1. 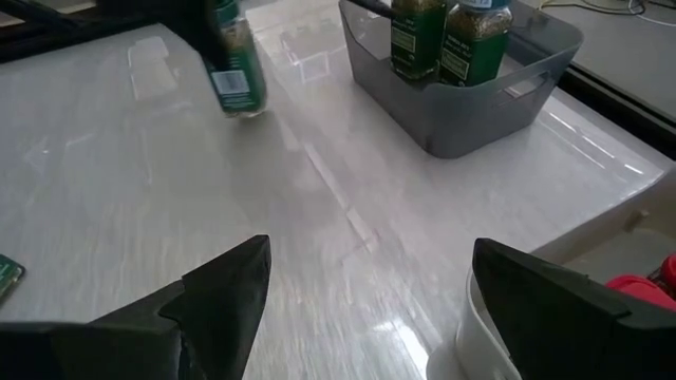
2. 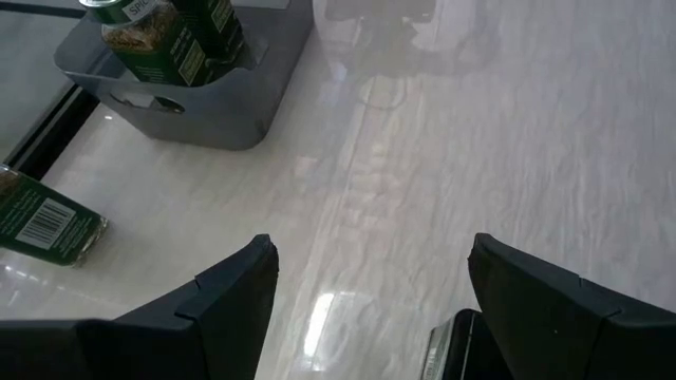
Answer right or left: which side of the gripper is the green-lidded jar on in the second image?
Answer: left
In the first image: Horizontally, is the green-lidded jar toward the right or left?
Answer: right
